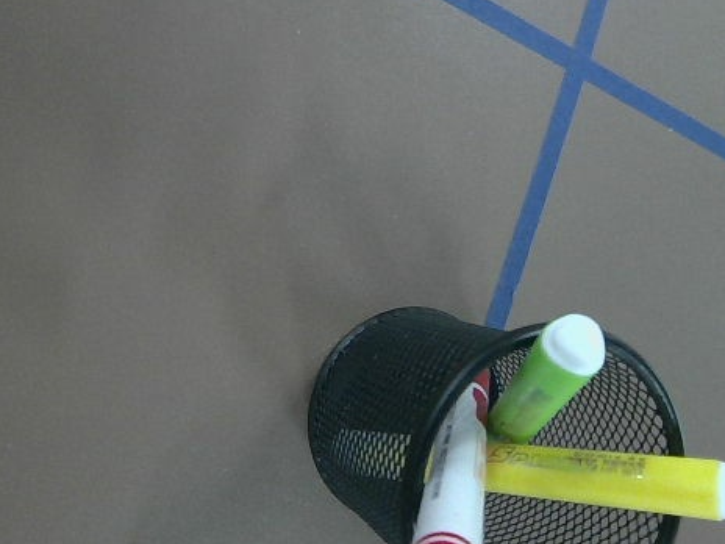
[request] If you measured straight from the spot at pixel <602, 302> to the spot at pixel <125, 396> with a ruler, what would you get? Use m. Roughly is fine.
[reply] 0.20 meters
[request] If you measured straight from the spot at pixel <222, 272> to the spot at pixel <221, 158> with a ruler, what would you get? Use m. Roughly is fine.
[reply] 0.04 meters
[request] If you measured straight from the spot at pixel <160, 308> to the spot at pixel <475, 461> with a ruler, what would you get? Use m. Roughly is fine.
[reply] 0.12 meters
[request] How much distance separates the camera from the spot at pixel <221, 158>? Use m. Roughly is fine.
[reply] 0.26 meters
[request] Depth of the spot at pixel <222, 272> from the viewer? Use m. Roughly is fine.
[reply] 0.26 meters
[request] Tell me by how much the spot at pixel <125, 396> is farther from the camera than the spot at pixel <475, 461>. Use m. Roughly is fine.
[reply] 0.05 meters
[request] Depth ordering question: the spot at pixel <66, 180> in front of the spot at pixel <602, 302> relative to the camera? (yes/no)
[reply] yes
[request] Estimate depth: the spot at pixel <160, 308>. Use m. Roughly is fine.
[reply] 0.25 meters
